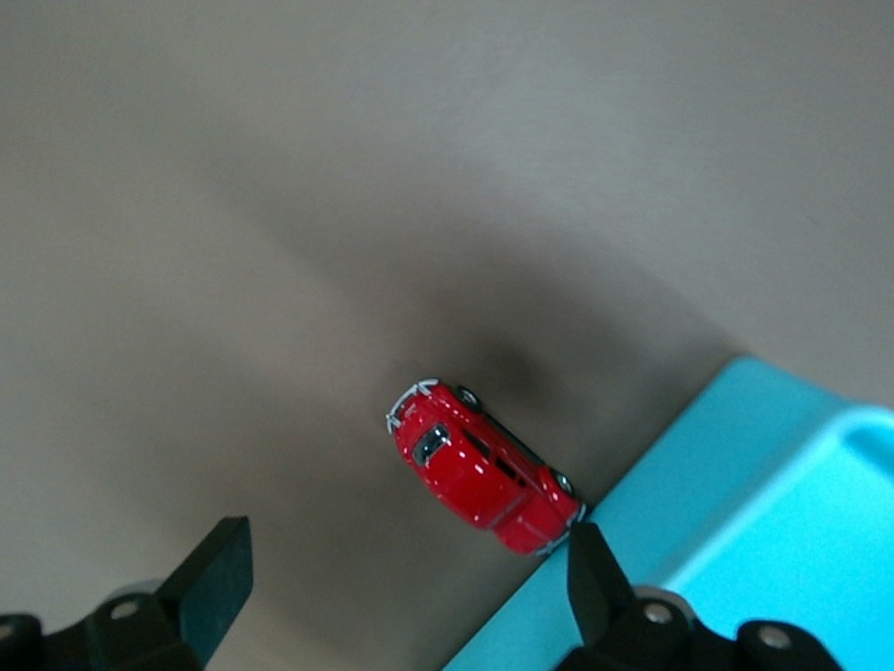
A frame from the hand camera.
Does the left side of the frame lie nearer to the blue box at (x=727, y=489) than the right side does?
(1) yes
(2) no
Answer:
(2) no
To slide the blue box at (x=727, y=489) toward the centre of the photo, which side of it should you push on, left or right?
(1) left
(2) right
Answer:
(2) right
